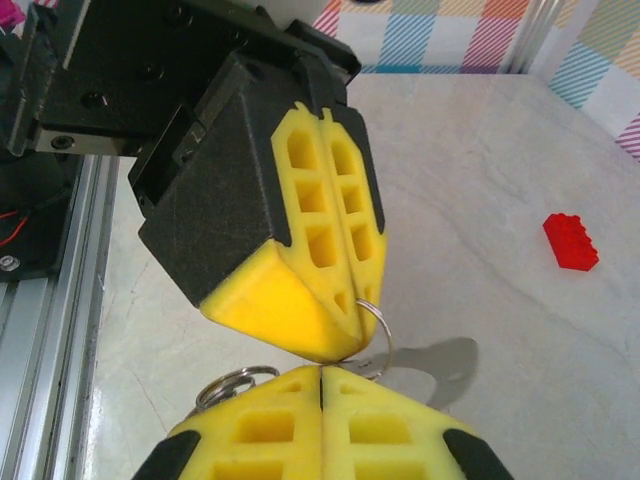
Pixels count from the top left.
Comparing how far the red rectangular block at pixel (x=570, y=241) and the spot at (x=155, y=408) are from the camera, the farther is the red rectangular block at pixel (x=570, y=241).
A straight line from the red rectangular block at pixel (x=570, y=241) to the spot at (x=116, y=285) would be eighteen inches long.
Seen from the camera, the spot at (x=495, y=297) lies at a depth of fifteen inches.
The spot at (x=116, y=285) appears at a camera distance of thirteen inches.
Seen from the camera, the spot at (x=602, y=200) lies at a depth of twenty inches.
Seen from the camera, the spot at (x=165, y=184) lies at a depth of five inches.
